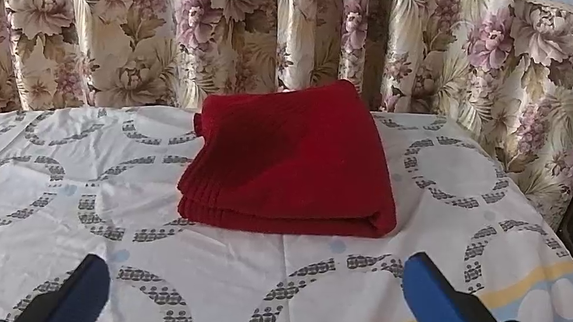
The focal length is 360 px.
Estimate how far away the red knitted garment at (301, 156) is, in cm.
37.0
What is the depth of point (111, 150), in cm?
49.4
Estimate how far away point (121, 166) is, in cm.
45.6
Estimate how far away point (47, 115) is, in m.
0.609
